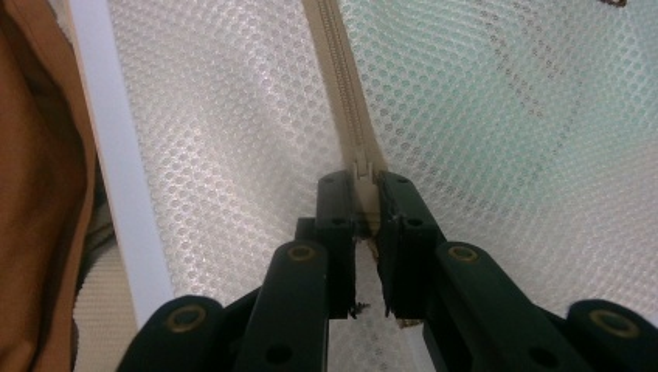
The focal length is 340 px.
(1) Find the depth of the zipper near (337,62). Measure in mm. A rough figure will do. Number only.
Solution: 136
(2) How far from the zipper near (337,62) is the surface at (117,296) (mm)? A rough figure will do. Number only.
Solution: 171
(3) how far away is the surface at (273,19) from the camera in this shot
Measure in mm. A rough figure will do. Number only.
Solution: 140
